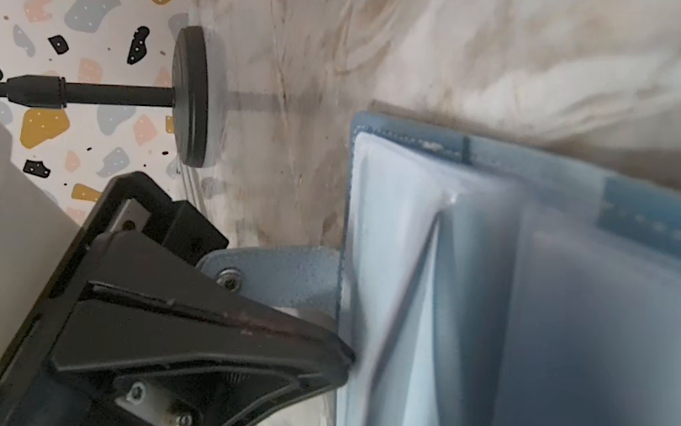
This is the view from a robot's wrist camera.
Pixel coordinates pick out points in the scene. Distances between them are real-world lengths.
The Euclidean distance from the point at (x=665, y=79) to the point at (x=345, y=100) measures 11.4 centimetres.
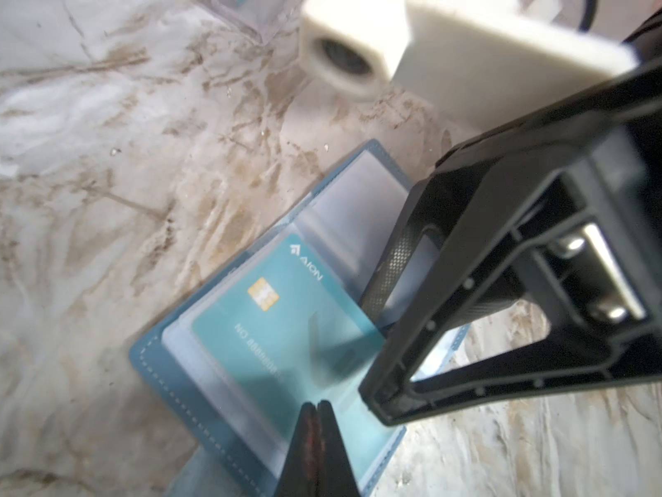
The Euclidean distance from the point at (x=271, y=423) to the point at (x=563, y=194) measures 11.0 centimetres.
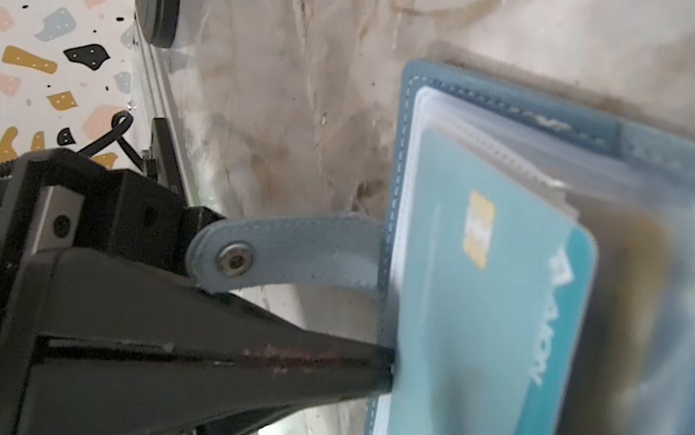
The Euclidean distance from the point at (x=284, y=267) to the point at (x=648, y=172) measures 9.2 centimetres.
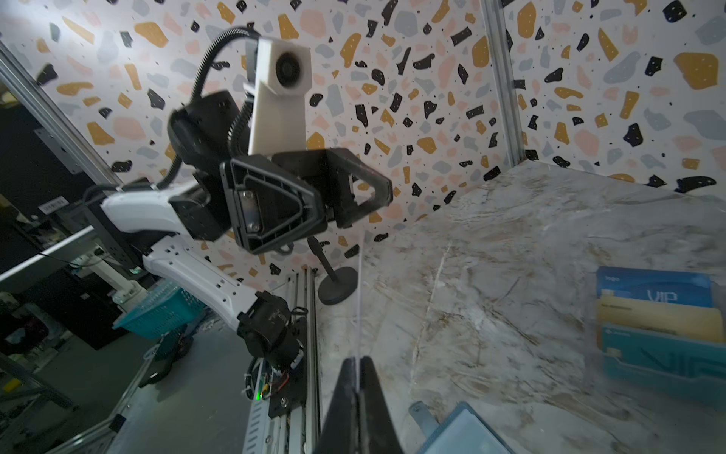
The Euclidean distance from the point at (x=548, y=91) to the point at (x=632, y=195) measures 28.6 centimetres.
